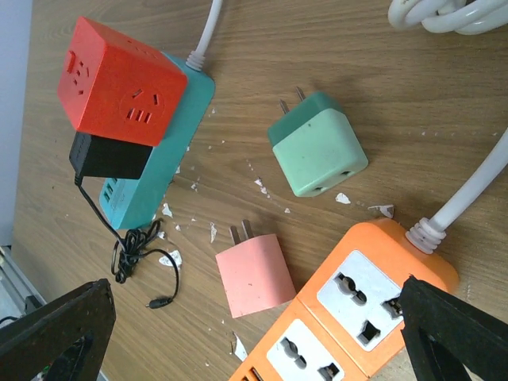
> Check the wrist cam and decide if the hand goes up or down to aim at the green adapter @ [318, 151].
up
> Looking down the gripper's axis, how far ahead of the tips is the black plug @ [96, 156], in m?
0.138
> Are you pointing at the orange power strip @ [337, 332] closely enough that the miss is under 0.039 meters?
No.
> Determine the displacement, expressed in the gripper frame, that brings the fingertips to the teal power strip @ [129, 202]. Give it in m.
0.109 to the left, then 0.055 down, then 0.166 forward
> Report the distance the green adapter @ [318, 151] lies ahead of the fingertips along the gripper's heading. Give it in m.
0.082
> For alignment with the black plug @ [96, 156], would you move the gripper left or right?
left
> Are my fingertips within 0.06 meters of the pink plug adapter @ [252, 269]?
No.
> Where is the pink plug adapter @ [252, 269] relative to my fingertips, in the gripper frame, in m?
0.002 to the left, then 0.052 down, then 0.074 forward
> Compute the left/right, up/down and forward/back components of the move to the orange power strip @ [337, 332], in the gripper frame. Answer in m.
0.039 to the right, then 0.053 down, then 0.030 forward
